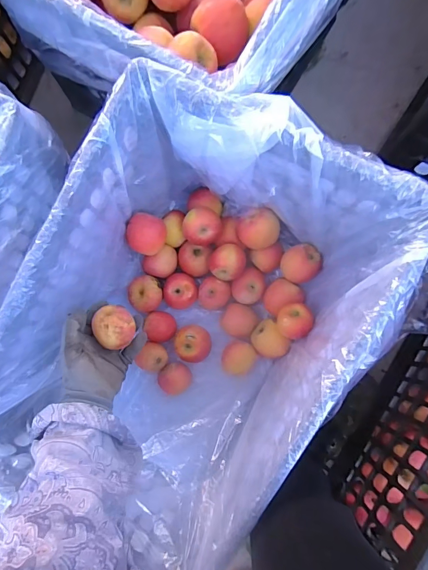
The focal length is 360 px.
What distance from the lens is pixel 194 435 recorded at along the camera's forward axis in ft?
1.622

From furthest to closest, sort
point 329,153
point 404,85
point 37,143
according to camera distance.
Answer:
point 404,85
point 37,143
point 329,153

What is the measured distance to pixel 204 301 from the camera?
592 millimetres

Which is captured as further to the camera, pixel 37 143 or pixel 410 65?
pixel 410 65

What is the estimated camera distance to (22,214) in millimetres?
463

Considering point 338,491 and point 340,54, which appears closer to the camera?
point 338,491

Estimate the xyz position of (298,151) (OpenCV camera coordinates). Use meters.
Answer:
(0.077, -0.123, 0.398)

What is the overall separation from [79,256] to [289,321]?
29.9 centimetres

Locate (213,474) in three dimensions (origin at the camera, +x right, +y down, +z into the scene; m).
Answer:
(-0.002, 0.241, 0.428)

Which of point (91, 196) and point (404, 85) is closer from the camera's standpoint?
point (91, 196)

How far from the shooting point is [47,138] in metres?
0.466

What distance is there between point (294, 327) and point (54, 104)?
63.9cm

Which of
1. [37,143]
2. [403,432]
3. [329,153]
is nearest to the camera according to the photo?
[329,153]

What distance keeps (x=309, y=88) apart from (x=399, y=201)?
1.252 feet

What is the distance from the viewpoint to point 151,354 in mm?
567

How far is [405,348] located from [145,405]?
43.0 centimetres

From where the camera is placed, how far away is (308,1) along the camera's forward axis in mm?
412

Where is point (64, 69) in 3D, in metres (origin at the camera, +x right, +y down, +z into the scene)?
(-0.213, -0.292, 0.534)

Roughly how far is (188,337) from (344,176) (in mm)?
298

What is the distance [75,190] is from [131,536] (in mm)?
401

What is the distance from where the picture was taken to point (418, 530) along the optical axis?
0.373m

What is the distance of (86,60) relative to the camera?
1.595 feet

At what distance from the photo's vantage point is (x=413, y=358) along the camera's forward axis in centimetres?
61.2
